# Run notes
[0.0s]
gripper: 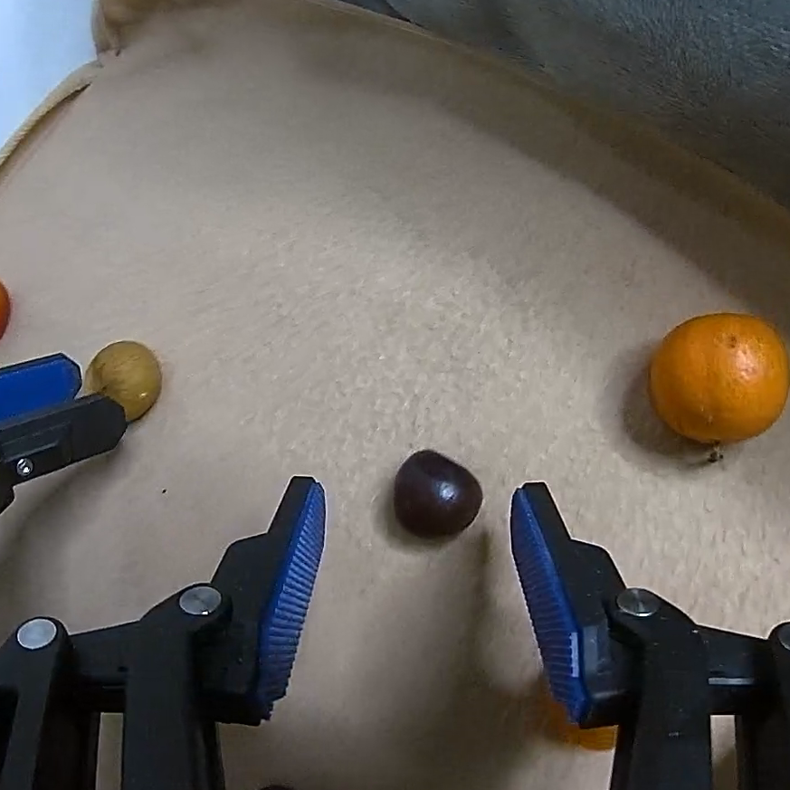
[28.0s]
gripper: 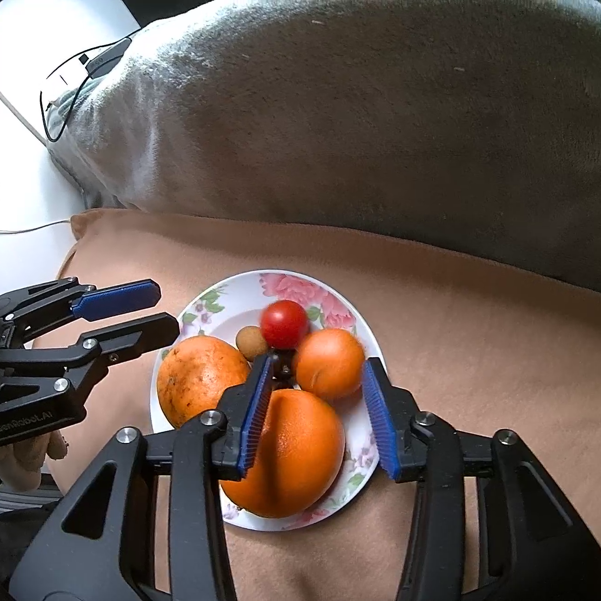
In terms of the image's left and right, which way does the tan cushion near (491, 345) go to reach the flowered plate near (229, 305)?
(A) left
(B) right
(A) left
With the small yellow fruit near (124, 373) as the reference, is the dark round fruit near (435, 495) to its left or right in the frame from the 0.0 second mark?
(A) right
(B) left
(A) right
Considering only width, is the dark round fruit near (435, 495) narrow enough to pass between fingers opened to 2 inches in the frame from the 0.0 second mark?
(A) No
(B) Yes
(B) Yes
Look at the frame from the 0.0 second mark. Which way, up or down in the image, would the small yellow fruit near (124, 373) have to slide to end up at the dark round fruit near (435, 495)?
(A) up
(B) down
(B) down
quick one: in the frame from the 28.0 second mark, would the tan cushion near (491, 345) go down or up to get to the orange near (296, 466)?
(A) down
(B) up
(A) down
